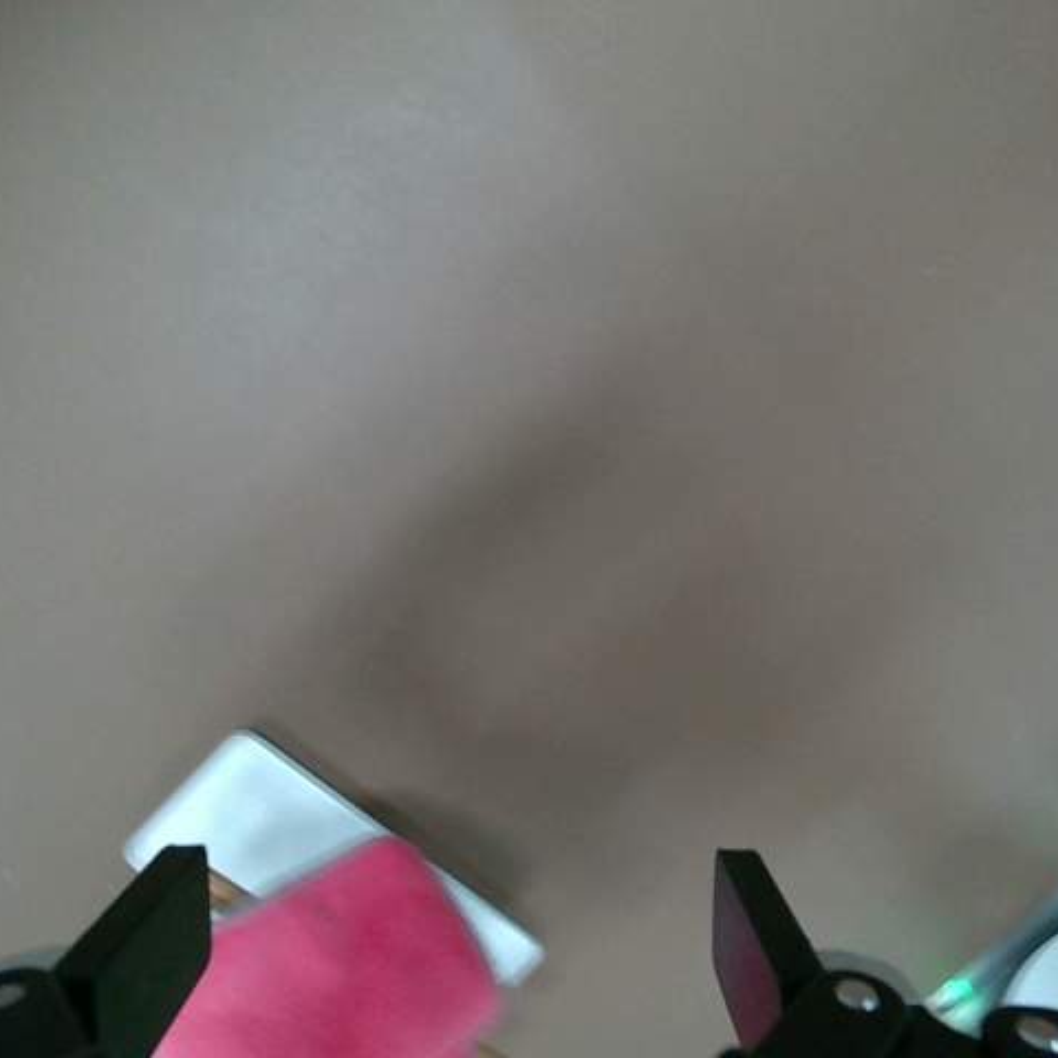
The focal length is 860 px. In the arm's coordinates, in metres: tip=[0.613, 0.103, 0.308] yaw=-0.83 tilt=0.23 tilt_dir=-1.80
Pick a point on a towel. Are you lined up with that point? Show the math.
Towel: pixel (349, 959)
Spot straight below the gripper: (423, 500)
Gap right in the picture ≈ -0.049 m
Gap up in the picture ≈ -0.196 m
Picture right, in the arm's axes = (cos(yaw), sin(yaw)) = (cos(-0.83), sin(-0.83)) = (0.675, -0.738)
Picture up, in the arm's axes = (-sin(yaw), cos(yaw)) = (0.738, 0.675)
Move = gap right × picture right + gap up × picture up = -0.049 × (0.675, -0.738) + (-0.196) × (0.738, 0.675) = (-0.178, -0.096) m
New position = tip + move = (0.613, 0.103) + (-0.178, -0.096) = (0.435, 0.007) m
Distance to move = √((-0.178)² + (-0.096)²) = 0.202 m
Lined up (within 0.02 m)? 0.202 ≥ 0.02, so no
